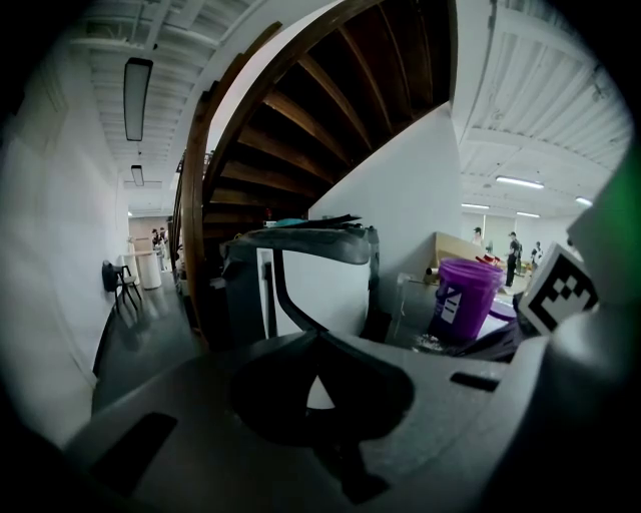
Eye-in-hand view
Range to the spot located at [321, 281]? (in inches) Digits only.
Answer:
18.7
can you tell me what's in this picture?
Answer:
a fisheye view of a white-walled indoor space with a curved wooden staircase, a purple container, a black and white marker, and some people in the background.
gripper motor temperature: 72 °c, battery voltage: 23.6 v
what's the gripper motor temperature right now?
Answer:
72 °c
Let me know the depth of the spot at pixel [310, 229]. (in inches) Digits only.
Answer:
21.2
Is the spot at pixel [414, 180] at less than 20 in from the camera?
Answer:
no
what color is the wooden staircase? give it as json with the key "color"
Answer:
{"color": "brown"}
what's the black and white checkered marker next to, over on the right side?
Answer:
a purple bucket
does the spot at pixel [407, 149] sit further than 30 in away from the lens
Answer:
yes
